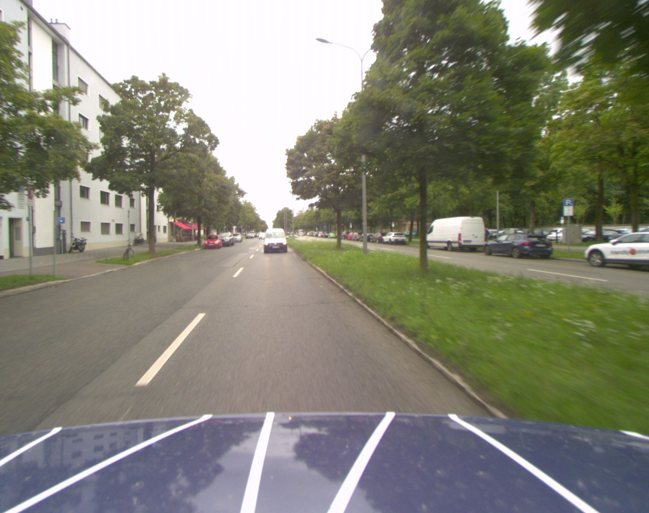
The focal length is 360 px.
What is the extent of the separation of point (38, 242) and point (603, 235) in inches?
1586

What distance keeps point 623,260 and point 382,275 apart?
1082 cm

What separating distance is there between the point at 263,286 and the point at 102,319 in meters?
4.84

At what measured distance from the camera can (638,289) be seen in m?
10.9

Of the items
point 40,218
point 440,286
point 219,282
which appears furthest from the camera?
point 40,218

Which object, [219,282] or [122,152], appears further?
[122,152]

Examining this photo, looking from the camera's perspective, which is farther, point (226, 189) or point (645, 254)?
point (226, 189)

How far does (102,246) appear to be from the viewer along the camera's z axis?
29.0 m

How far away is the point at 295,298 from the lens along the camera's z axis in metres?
8.72

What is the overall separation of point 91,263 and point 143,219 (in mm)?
25543

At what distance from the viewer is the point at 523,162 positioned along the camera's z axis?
9073 millimetres

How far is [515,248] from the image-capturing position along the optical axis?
22387 mm

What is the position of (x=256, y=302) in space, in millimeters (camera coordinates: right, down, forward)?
(-1698, 1093, 8411)

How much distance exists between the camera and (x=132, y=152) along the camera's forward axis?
2160cm

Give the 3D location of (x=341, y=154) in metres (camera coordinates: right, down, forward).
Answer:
(0.37, -2.85, 9.91)

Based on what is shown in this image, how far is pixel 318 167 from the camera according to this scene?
69.5ft

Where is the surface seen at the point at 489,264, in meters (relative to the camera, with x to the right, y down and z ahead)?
(7.56, 0.30, 18.33)

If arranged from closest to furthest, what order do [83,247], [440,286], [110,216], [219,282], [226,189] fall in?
[440,286], [219,282], [83,247], [110,216], [226,189]

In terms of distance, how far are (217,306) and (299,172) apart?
15.5 meters

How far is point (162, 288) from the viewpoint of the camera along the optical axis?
417 inches

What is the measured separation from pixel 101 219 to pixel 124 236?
5.42m

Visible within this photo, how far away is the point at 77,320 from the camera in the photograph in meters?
6.64

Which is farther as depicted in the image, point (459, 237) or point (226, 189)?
point (226, 189)
